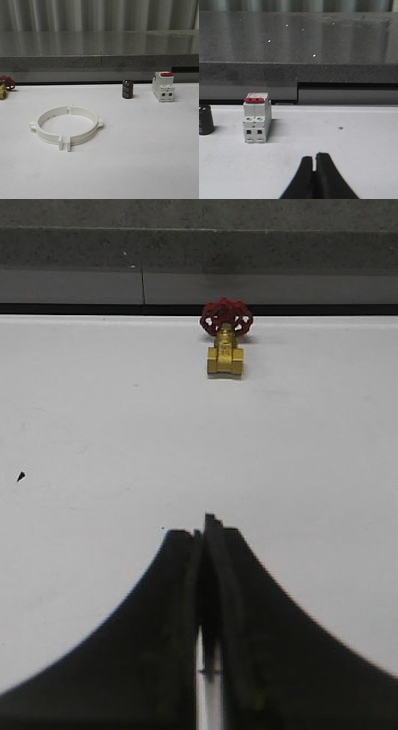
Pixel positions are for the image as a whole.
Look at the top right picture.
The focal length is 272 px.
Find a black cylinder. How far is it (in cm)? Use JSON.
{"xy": [204, 120], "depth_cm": 46.8}
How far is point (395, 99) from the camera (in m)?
0.58
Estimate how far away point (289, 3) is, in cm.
98.0
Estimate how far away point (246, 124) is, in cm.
44.1
